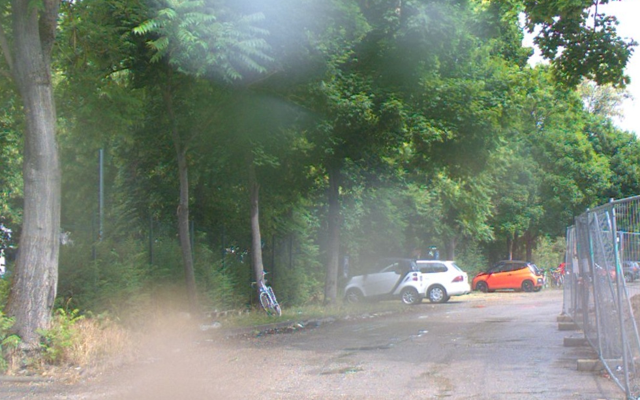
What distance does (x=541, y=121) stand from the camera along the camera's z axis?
68.8m

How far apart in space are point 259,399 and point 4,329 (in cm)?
385

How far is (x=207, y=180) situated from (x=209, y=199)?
161 centimetres

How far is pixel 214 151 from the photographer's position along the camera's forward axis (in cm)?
2709

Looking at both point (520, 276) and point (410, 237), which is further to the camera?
point (520, 276)

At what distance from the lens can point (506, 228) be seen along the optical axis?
5999cm

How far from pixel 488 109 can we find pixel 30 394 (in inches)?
708

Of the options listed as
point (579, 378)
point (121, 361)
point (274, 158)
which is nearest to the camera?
point (579, 378)

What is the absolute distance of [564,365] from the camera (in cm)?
1405

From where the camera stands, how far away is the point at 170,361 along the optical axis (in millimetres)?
15262

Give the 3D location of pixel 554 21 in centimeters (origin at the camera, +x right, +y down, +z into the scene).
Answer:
(341, -246, 1531)

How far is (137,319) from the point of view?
18.3m

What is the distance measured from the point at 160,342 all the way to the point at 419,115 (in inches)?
495

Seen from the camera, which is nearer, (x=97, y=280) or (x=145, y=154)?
(x=97, y=280)

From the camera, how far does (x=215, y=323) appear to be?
67.3ft

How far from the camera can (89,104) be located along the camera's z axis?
54.0 ft

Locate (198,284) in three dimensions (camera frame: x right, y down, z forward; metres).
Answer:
(-2.58, 1.70, 22.43)

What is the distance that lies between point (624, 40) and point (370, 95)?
8.00m

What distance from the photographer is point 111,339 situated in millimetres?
14906

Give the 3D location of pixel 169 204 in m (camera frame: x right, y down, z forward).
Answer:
(-3.28, 0.10, 23.18)

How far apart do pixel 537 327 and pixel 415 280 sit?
14.2m

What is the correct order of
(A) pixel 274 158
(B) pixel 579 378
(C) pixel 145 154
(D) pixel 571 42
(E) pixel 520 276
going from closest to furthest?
(B) pixel 579 378, (D) pixel 571 42, (C) pixel 145 154, (A) pixel 274 158, (E) pixel 520 276

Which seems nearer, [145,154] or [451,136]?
[145,154]
